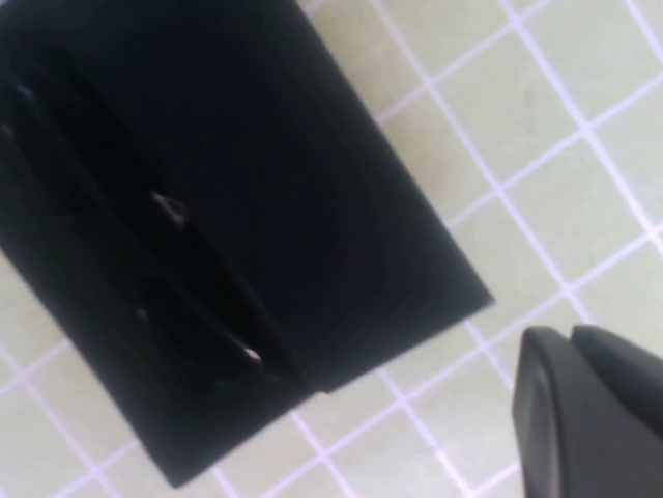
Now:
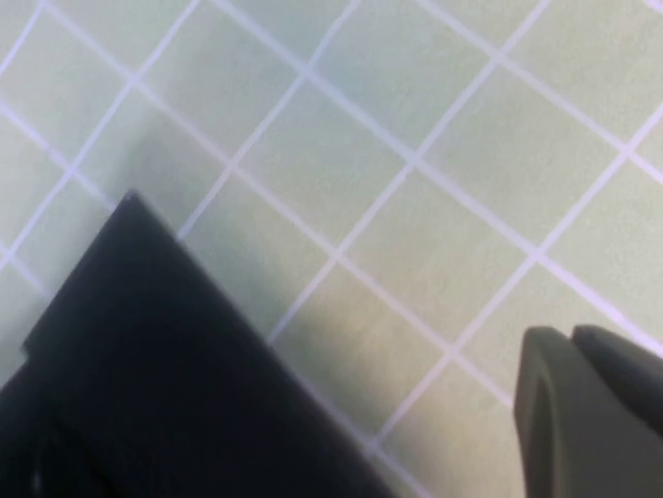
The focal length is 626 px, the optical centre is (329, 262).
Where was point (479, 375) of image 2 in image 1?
[491, 111]
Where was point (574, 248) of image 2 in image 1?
[593, 25]
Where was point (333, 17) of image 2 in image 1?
out of view
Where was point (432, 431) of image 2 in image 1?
[442, 149]
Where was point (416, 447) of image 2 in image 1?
[425, 161]
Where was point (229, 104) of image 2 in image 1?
out of view
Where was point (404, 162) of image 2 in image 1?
out of view
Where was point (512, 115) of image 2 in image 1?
out of view
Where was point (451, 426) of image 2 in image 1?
[458, 149]
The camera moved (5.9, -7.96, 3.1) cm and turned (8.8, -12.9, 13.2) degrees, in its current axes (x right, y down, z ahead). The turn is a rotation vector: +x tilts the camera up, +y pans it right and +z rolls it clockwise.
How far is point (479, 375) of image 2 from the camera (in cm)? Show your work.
Match in image 1: (491, 111)
Lens distortion: small
Without the rotation = (491, 111) rotated by (-8.8, 12.9, -13.2) degrees = (613, 150)
Parallax in y = 150 - 375 = -225 px
Pixels from centre = 150 - 262 = -112 px
Depth = (focal length * move down - pixels from centre * move ahead) / parallax = (626 * (-7.96) - (-112) * 3.1) / (-225) = (-4982.96 - (-347.2)) / (-225) = -4635.76 / (-225) = 20.6 cm
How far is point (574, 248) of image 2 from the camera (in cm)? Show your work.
Match in image 1: (593, 25)
Lens distortion: small
Without the rotation = (593, 25) rotated by (-8.8, 12.9, -13.2) degrees = (700, 35)
Parallax in y = 35 - 248 = -213 px
Pixels from centre = 35 - 262 = -227 px
Depth = (focal length * move down - pixels from centre * move ahead) / parallax = (626 * (-7.96) - (-227) * 3.1) / (-213) = (-4982.96 - (-703.7)) / (-213) = -4279.26 / (-213) = 20.1 cm
